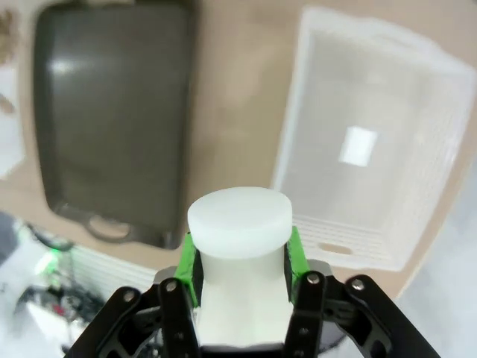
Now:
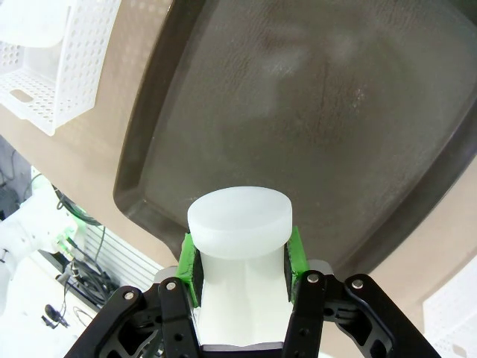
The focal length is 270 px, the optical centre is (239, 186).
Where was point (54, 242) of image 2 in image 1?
[43, 275]
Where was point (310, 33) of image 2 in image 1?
[93, 72]
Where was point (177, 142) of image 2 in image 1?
[65, 158]
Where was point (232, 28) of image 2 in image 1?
[64, 88]
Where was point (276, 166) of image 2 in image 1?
[109, 149]
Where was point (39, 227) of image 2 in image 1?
[29, 264]
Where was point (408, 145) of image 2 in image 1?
[164, 101]
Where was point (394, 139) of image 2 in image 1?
[155, 103]
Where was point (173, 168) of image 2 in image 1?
[70, 174]
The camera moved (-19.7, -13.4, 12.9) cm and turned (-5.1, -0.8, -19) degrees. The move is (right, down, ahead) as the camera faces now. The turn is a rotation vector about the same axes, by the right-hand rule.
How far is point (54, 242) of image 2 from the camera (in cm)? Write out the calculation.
In image 1: (43, 275)
Lens distortion: too large to triangulate
Depth ~ 55.5 cm
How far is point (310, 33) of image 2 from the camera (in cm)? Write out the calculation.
In image 1: (93, 72)
Lens distortion: too large to triangulate
Depth ~ 18.8 cm
